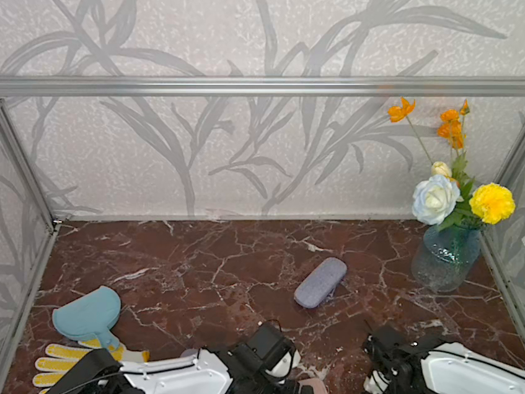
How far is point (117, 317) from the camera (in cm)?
102.3
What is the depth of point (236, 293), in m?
1.084
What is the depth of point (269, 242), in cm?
118.5
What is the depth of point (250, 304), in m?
1.063
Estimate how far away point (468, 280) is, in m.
1.097
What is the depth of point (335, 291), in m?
1.088
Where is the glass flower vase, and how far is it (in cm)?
(444, 255), 100.9 cm
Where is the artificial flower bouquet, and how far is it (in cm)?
(467, 209), 86.2 cm
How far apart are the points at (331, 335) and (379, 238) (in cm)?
33.5
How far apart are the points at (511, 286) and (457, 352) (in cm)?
65.0
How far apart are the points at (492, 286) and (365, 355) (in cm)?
51.6
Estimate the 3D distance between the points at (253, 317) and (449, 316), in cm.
44.7
